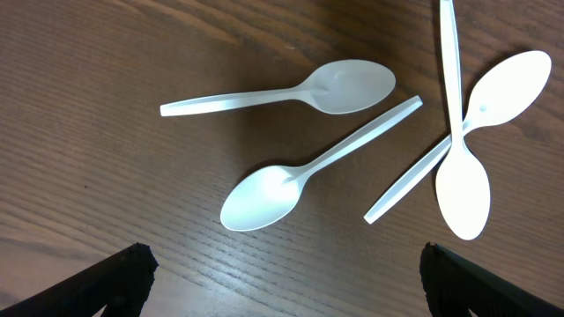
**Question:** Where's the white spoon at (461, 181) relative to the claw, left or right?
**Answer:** right

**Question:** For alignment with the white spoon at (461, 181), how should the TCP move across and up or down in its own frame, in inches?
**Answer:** right 5.1, then down 1.3

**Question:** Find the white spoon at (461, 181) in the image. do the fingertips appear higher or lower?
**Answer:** lower

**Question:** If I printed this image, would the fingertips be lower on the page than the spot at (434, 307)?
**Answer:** no

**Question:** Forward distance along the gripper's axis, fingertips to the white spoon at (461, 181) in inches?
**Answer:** 4.3

